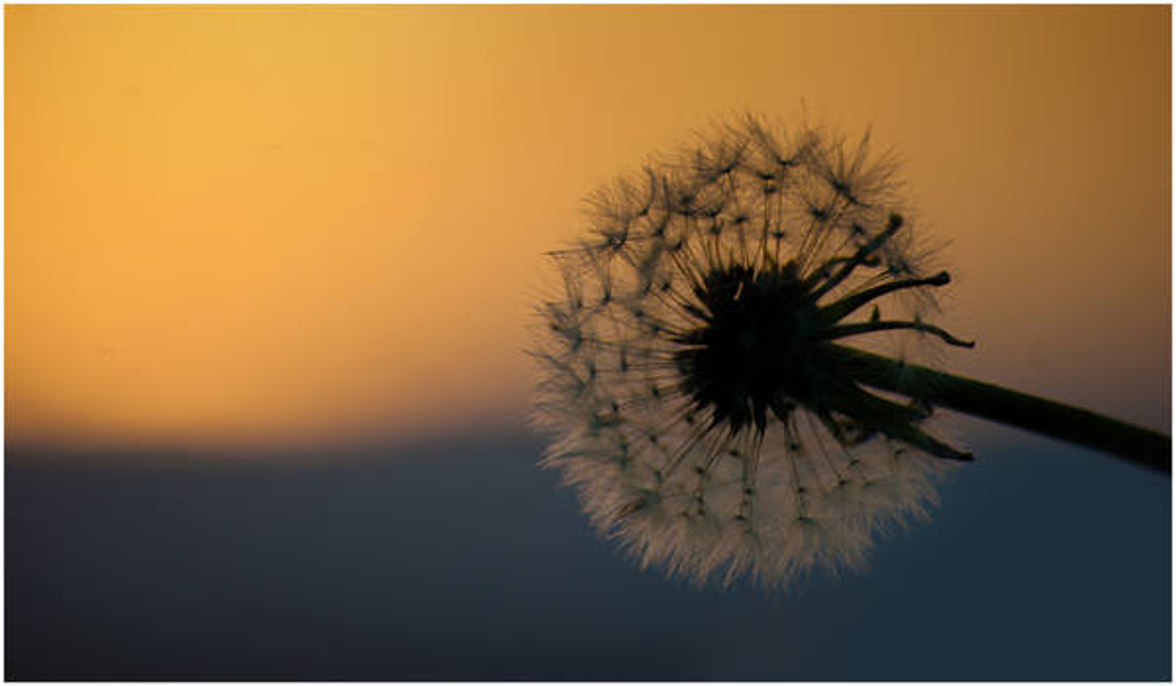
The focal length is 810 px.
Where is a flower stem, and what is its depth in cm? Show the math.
Pixel: (1012, 408)
Endpoints: (843, 361), (1169, 455)
Apparent size = √((1169 - 843)² + (455 - 361)²) = 339 px
Physical size ≈ 2.8 cm
Depth = focal length · physical size / apparent size = 810 · 2.8 / 339 = 6.7 cm
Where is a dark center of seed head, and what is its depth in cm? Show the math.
Pixel: (749, 345)
Endpoints: (732, 430), (769, 267)
Apparent size = √((769 - 732)² + (430 - 267)²) = 167 px
Physical size ≈ 1.6 cm
Depth = focal length · physical size / apparent size = 810 · 1.6 / 167 = 7.8 cm
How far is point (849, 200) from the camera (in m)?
0.081
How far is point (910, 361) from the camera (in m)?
0.073
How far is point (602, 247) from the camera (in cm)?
8.4
